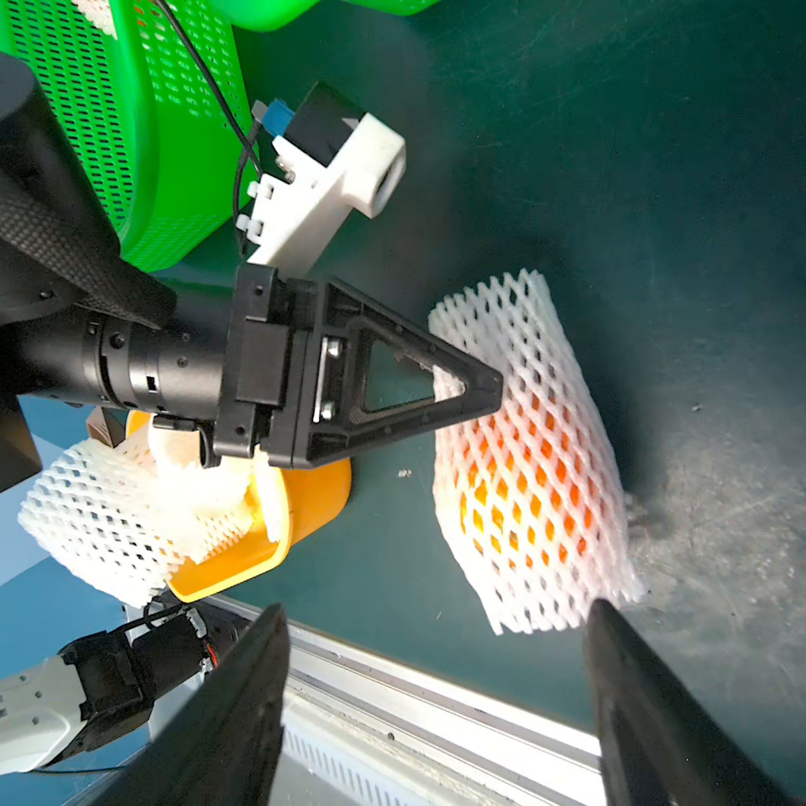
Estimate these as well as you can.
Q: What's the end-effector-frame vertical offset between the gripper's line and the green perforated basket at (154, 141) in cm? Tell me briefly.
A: Just 8.5 cm up.
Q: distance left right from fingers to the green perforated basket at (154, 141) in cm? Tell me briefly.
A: Estimate: 15.9 cm left.
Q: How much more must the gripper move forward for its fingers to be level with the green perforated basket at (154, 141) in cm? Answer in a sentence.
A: It's 22.4 cm.
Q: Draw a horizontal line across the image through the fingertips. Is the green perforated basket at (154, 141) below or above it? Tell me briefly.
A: The green perforated basket at (154, 141) appears above the fingertips in the image.
